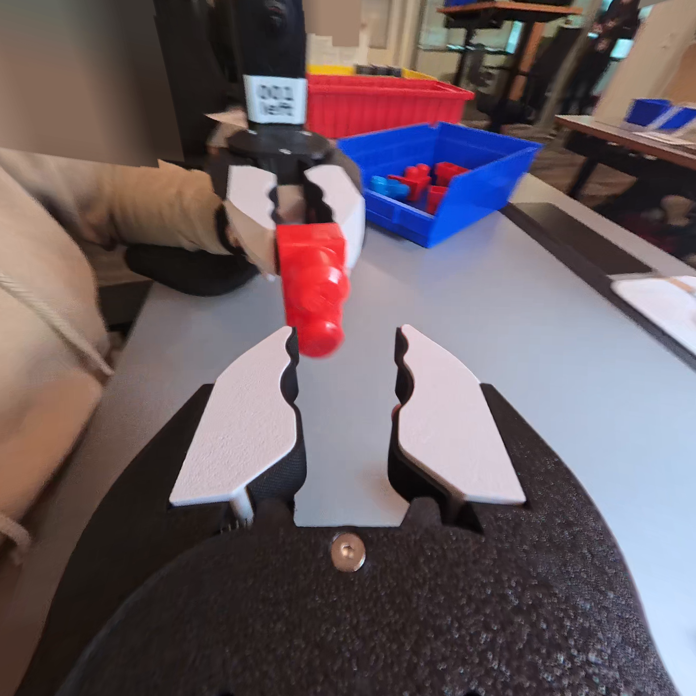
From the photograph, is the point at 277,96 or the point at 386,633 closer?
the point at 386,633

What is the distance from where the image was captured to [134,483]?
64 millimetres

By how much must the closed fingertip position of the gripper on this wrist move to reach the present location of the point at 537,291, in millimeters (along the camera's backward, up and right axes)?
(-235, 64, 246)

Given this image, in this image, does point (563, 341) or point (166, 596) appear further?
point (563, 341)

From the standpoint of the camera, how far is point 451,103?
73.3 cm

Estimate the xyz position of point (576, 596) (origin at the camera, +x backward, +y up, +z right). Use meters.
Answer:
(-0.048, -0.041, 0.037)

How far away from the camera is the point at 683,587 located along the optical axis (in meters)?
0.18

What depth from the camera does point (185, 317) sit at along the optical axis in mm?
314

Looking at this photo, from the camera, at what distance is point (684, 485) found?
21.8 cm

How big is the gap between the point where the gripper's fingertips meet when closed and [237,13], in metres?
0.19

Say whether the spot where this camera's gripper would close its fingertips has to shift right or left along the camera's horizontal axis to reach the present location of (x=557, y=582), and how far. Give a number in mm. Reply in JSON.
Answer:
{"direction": "right", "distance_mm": 36}

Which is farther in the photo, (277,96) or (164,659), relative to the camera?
(277,96)

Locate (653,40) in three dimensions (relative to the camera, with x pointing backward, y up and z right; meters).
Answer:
(-3.318, 3.499, 3.474)

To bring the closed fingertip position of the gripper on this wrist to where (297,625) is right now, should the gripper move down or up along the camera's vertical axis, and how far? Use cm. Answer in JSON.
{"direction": "down", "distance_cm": 4.8}

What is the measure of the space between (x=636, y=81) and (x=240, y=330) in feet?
19.21

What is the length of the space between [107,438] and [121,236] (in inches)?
10.87

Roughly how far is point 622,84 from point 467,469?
590.4cm

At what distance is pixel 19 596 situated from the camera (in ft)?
0.52

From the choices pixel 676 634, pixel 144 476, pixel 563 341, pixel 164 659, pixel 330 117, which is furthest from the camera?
pixel 330 117

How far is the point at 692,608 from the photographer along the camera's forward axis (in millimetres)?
170

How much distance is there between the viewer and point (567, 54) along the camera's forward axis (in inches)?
99.47

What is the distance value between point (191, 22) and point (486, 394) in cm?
159.6

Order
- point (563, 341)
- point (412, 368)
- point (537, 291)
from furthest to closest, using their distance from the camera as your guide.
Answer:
point (537, 291) > point (563, 341) > point (412, 368)

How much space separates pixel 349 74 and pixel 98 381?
1.21 meters

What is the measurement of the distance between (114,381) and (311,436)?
0.18 m

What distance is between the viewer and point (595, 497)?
0.686 feet

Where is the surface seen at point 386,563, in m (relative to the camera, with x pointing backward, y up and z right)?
(-0.048, -0.035, 0.006)
